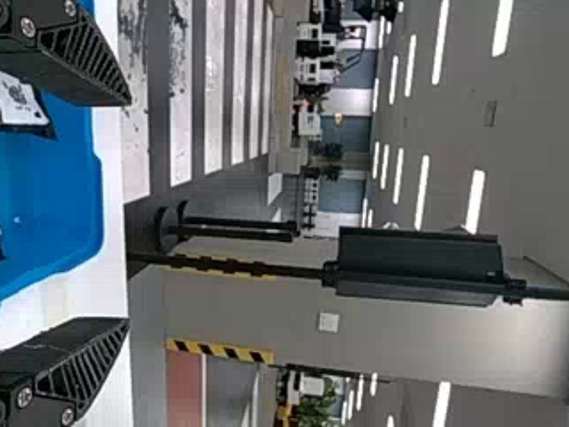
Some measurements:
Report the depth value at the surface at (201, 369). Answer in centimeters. I'd say 372 centimeters.
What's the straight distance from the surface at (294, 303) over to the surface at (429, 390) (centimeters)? Roughly 365 centimeters in a straight line.
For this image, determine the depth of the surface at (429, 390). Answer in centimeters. About 520 centimeters.
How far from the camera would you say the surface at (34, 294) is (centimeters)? 46 centimeters.
